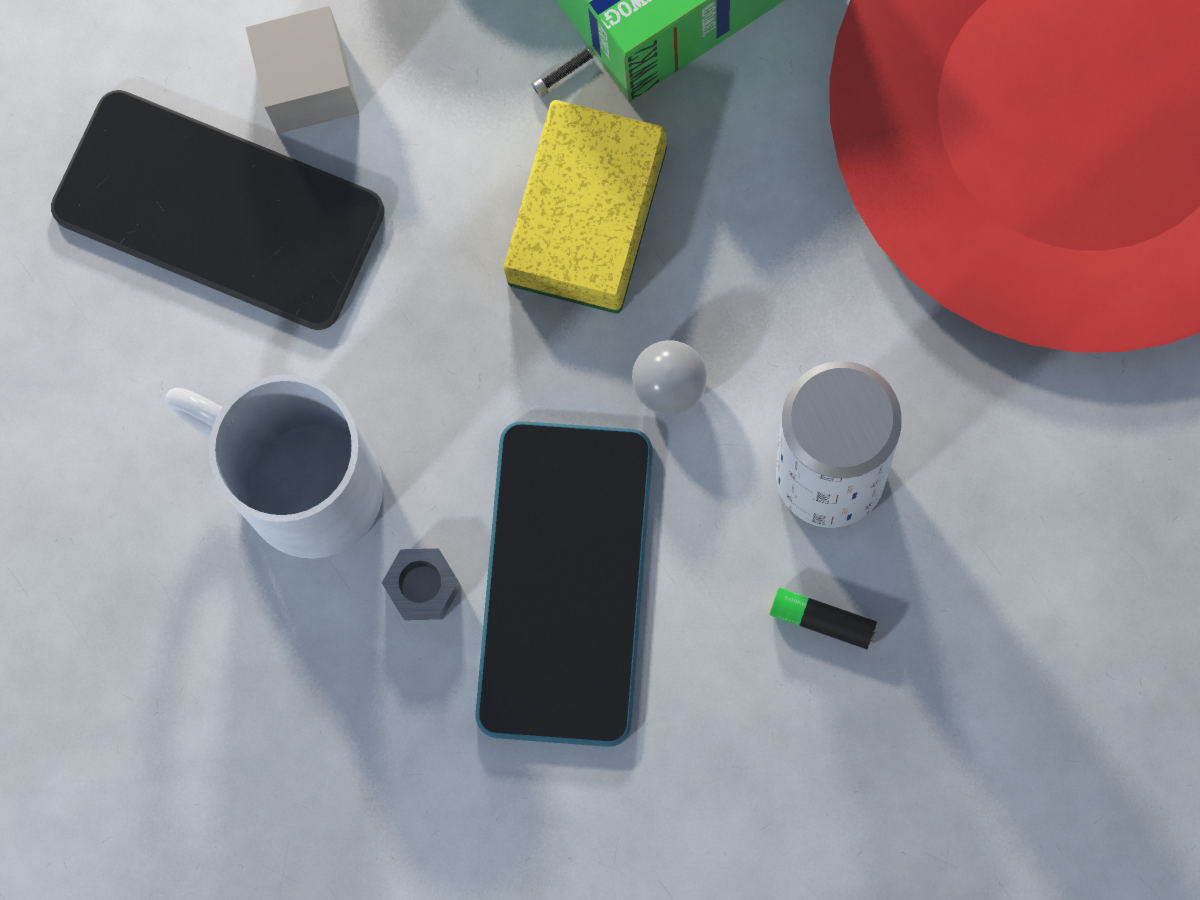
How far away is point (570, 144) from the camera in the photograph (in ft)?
4.66

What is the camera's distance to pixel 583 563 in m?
1.40

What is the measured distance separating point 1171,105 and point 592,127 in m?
0.29

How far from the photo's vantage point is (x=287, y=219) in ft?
4.73

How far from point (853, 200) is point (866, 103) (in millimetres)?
51

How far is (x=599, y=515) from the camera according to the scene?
1405mm

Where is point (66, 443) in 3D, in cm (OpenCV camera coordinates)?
(-26.3, -0.3, 143.1)

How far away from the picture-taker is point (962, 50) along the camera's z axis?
1.45 m

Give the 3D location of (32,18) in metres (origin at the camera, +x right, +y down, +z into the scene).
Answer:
(-0.288, -0.219, 1.477)

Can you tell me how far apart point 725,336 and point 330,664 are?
0.823ft

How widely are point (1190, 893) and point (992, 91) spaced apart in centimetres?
40.3

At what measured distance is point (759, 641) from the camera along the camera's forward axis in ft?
4.59

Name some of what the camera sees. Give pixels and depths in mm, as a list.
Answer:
- battery (823,618): 1385 mm
- can (836,443): 1280 mm

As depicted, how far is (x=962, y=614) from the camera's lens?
1.40 m

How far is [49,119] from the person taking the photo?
1.47 metres
